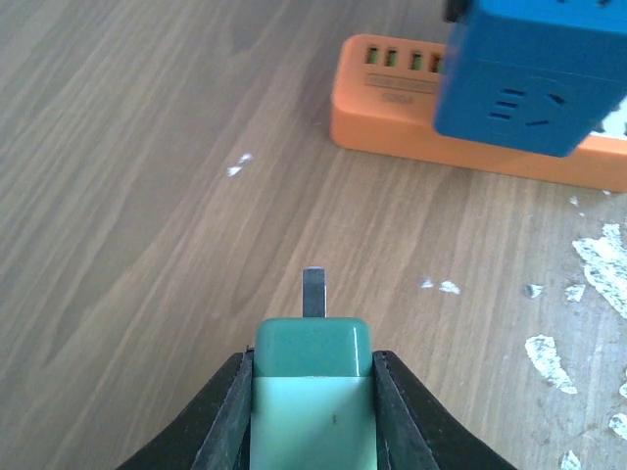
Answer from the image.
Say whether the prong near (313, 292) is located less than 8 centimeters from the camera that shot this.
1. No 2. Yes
1

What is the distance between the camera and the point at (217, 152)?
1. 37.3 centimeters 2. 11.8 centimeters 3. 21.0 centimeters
3

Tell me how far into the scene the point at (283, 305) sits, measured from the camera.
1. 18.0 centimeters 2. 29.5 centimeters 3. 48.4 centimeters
1

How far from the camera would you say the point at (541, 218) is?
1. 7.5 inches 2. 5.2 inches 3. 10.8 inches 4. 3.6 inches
1

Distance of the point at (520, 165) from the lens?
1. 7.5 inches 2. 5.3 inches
1

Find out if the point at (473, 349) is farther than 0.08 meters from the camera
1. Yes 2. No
1

